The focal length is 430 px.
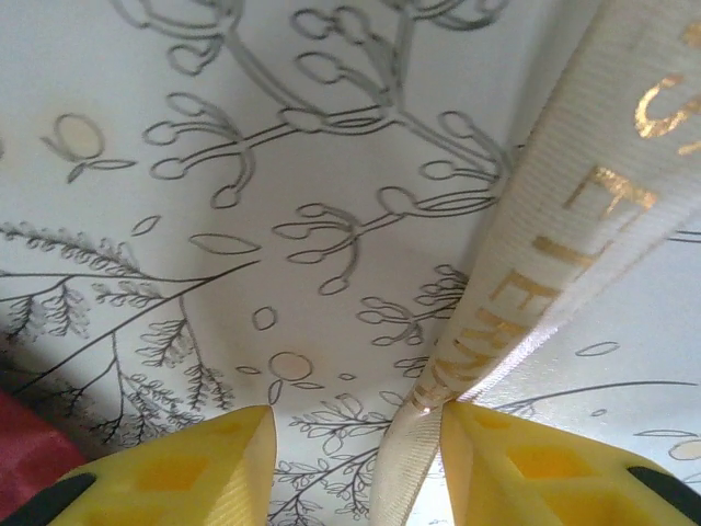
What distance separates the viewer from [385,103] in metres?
0.056

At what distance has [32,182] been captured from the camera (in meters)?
0.067

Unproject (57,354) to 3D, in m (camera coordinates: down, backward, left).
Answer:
(0.020, -0.093, 0.065)

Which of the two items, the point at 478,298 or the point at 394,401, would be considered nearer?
the point at 478,298

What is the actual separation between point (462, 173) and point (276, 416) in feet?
0.233

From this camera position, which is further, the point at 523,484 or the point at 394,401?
the point at 394,401

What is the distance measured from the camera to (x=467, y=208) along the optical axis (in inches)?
2.50

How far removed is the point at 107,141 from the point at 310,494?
10.5cm

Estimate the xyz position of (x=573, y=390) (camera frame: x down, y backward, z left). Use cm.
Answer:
(2.6, -8.5, -4.4)

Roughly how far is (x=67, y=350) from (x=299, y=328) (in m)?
0.053

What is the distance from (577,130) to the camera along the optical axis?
5.4 centimetres

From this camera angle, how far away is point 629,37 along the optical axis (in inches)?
1.90

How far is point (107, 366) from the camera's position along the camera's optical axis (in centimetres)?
9.4

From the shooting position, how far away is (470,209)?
0.064 metres

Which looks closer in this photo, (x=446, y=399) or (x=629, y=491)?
(x=629, y=491)

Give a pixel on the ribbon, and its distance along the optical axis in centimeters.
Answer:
(548, 242), 6.2 centimeters

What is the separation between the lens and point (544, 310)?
0.070 metres
